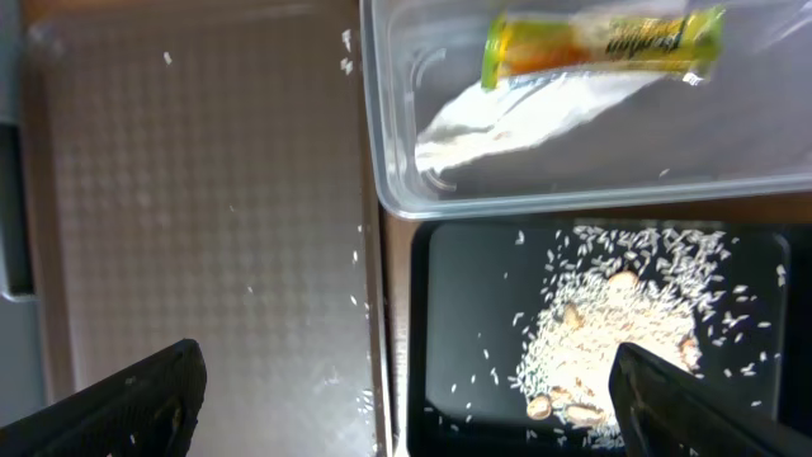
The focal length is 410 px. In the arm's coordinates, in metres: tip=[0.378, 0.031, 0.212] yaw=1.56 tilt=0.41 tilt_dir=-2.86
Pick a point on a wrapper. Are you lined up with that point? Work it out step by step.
Wrapper: pixel (596, 45)
Going straight down, the gripper lands at: (440, 263)
Gap right in the picture ≈ 0.097 m
Gap up in the picture ≈ 0.142 m
Picture right, in the arm's axes = (cos(yaw), sin(yaw)) = (cos(1.56), sin(1.56)) = (0.011, 1.000)
Picture up, in the arm's axes = (-sin(yaw), cos(yaw)) = (-1.000, 0.011)
Move = gap right · picture right + gap up · picture up = 0.097 · (0.011, 1.000) + 0.142 · (-1.000, 0.011) = (-0.141, 0.099) m
Target = tip + move = (0.378, 0.031) + (-0.141, 0.099) = (0.237, 0.130) m
Distance to move = √((-0.141)² + 0.099²) = 0.172 m
Lined up (within 0.02 m)? 0.172 ≥ 0.02, so no
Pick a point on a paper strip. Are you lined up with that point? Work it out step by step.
Paper strip: pixel (508, 121)
Going straight down, the gripper lands at: (440, 263)
Gap right in the picture ≈ 0.047 m
Gap up in the picture ≈ 0.102 m
Picture right, in the arm's axes = (cos(yaw), sin(yaw)) = (cos(1.56), sin(1.56)) = (0.011, 1.000)
Picture up, in the arm's axes = (-sin(yaw), cos(yaw)) = (-1.000, 0.011)
Move = gap right · picture right + gap up · picture up = 0.047 · (0.011, 1.000) + 0.102 · (-1.000, 0.011) = (-0.101, 0.048) m
Target = tip + move = (0.378, 0.031) + (-0.101, 0.048) = (0.277, 0.079) m
Distance to move = √((-0.101)² + 0.048²) = 0.112 m
Lined up (within 0.02 m)? 0.112 ≥ 0.02, so no
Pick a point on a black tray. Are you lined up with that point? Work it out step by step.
Black tray: pixel (470, 319)
Going straight down, the gripper lands at: (440, 263)
Gap right in the picture ≈ 0.023 m
Gap up in the picture ≈ -0.043 m
Picture right, in the arm's axes = (cos(yaw), sin(yaw)) = (cos(1.56), sin(1.56)) = (0.011, 1.000)
Picture up, in the arm's axes = (-sin(yaw), cos(yaw)) = (-1.000, 0.011)
Move = gap right · picture right + gap up · picture up = 0.023 · (0.011, 1.000) + (-0.043) · (-1.000, 0.011) = (0.043, 0.023) m
Target = tip + move = (0.378, 0.031) + (0.043, 0.023) = (0.421, 0.054) m
Distance to move = √(0.043² + 0.023²) = 0.049 m
Lined up (within 0.02 m)? 0.049 ≥ 0.02, so no
